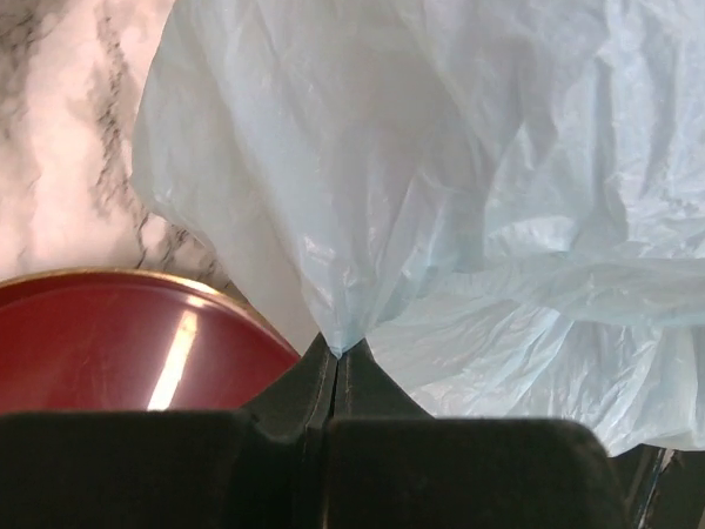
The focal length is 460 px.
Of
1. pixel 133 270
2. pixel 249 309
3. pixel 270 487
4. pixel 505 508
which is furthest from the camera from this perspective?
pixel 249 309

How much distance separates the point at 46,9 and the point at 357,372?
12.25 inches

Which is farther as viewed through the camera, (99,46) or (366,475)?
(99,46)

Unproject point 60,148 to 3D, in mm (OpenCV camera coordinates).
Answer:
(-177, -70, 282)

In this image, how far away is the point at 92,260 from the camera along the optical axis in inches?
11.30

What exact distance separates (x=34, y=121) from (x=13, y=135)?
14mm

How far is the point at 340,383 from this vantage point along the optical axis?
0.094 m

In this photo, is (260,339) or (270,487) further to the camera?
(260,339)

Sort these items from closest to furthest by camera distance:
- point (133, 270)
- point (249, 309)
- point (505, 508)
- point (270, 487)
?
point (505, 508), point (270, 487), point (133, 270), point (249, 309)

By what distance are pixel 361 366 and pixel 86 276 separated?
23.0 centimetres

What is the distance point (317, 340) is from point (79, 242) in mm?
228

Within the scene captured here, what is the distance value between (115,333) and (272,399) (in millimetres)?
242

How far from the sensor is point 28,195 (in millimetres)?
279

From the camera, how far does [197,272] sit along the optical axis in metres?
0.301

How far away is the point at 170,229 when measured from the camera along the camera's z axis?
29.7 cm

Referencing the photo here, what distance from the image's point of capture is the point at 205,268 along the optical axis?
302 millimetres

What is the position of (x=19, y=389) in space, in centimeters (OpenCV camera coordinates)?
(-20.1, 7.5, 27.7)

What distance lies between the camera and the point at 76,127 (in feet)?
0.932

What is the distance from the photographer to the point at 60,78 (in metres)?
0.282

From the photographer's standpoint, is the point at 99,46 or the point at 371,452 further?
the point at 99,46

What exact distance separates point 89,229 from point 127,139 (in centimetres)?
6.1

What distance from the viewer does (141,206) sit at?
0.293m

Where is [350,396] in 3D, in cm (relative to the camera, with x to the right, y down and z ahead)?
(0.0, 2.5, 8.6)
